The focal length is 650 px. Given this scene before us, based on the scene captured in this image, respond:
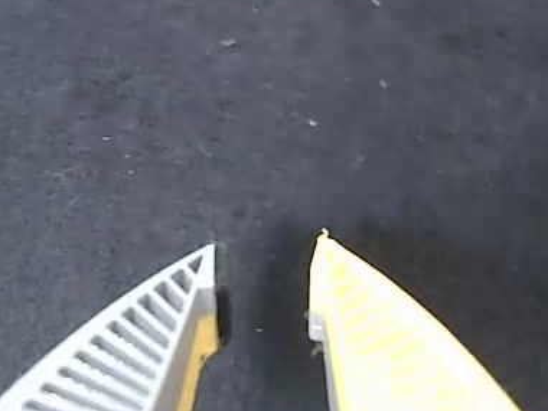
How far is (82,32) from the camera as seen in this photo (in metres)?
0.145

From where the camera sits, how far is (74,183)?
145 millimetres

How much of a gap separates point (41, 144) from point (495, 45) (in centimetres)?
10.1

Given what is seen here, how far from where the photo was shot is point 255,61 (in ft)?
0.463

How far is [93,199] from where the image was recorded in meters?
0.145

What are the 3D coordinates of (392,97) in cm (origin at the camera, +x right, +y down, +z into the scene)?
(2.5, -2.3, 13.8)

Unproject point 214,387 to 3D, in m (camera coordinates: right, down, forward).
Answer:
(-0.013, 0.038, 0.142)

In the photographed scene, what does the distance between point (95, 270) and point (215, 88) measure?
0.048m

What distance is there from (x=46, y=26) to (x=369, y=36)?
0.238ft

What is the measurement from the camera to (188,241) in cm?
14.2

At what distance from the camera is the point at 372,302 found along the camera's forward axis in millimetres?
109

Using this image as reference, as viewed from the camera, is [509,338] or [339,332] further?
[509,338]

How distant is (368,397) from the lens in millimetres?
90

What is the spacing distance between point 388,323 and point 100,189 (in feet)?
0.239

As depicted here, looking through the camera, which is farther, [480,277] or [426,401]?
[480,277]

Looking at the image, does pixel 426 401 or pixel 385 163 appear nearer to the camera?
pixel 426 401

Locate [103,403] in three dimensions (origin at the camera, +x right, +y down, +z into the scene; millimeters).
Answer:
(-23, 26, 89)

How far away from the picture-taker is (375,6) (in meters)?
0.139

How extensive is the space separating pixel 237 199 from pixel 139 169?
0.075 ft

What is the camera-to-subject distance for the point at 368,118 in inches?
5.47

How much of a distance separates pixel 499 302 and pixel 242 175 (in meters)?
0.059
